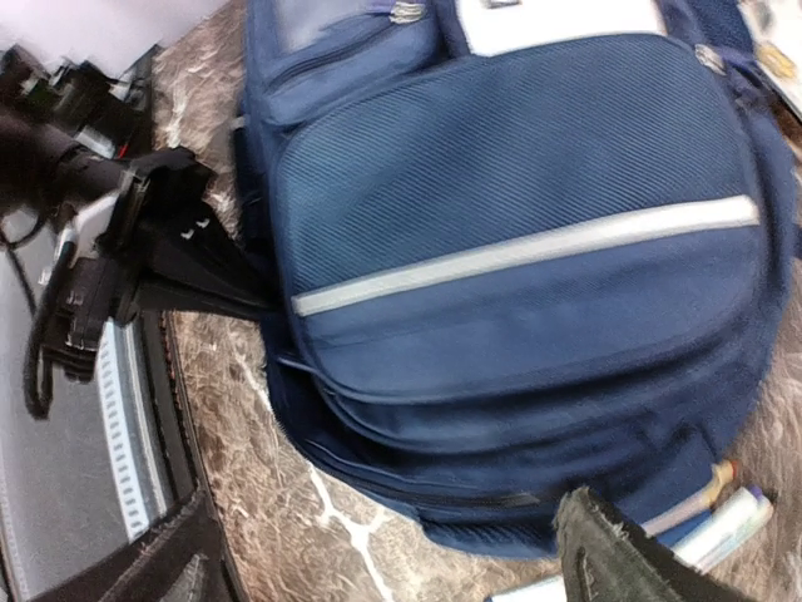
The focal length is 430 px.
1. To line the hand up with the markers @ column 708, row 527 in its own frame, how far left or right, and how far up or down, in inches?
The gripper should go 7.1 in to the right and 4.0 in down.
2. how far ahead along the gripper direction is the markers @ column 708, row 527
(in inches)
Roughly 1.6 in ahead of the tips.
